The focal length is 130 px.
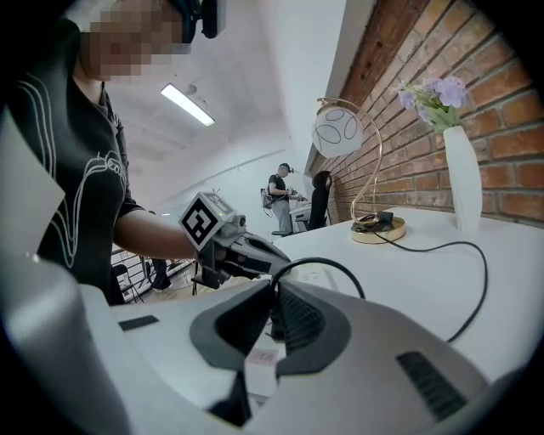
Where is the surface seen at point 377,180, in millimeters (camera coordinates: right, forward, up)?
(567, 570, 194)

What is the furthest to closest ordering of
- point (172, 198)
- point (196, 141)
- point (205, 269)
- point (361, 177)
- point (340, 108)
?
point (172, 198) > point (196, 141) > point (361, 177) > point (340, 108) > point (205, 269)

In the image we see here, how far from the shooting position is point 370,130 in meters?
0.487

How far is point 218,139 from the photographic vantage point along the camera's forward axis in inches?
117.63

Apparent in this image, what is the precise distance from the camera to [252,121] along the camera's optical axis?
2.802 metres

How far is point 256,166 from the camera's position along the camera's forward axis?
9.732ft

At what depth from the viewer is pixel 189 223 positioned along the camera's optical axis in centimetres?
17.7

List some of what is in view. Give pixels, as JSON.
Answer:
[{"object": "black plug", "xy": [276, 315]}, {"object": "small pinkish label", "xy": [262, 356]}]

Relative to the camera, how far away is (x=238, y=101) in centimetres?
210.7

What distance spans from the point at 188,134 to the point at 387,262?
14.025ft

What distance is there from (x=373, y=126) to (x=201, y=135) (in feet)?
13.642

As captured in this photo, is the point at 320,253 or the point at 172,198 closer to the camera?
the point at 320,253

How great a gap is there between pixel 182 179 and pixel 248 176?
216.8 centimetres

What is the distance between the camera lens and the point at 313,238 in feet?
1.493

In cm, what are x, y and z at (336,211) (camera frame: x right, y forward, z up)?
(81.2, 155.5, 5.4)

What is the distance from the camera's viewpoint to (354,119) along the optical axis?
8.62 inches

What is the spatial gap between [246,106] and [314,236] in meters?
3.227

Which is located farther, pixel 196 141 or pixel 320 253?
pixel 196 141
